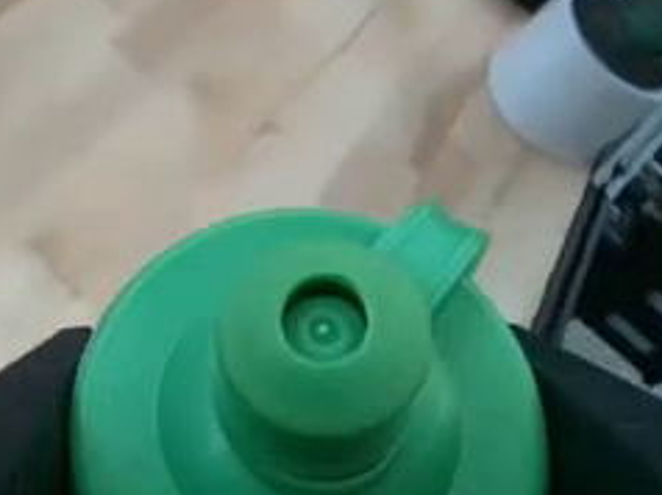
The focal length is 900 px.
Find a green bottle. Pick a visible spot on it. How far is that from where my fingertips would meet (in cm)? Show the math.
Where the fingertips would meet: at (300, 361), depth ≈ 11.0 cm
Green bottle: at (310, 449), depth ≈ 7.1 cm
Ahead = object depth − fingertip depth = 7.1 − 11.0 = -3.9 cm
Right of the fingertips ≈ -0.3 cm
Down from the fingertips ≈ 0.0 cm
Straight-line distance = √(ahead² + right² + down²) = √((-3.9)² + (-0.3)² + 0.0²) = 3.9 cm
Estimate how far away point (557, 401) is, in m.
0.086
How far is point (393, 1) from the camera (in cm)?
59.2
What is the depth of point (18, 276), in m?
0.378
